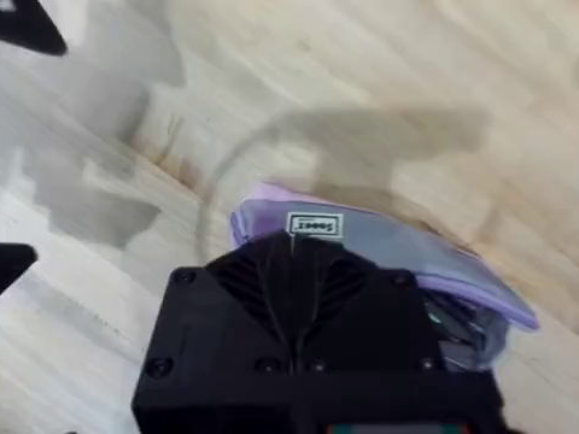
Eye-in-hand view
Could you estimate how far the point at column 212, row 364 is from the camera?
approx. 131 mm
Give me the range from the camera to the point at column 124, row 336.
approx. 385 mm
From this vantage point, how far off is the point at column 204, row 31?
approx. 344 mm
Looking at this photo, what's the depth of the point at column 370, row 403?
approx. 110 mm
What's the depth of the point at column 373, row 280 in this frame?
approx. 164 mm
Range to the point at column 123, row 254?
approx. 374 mm
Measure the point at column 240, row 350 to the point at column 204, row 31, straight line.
approx. 284 mm
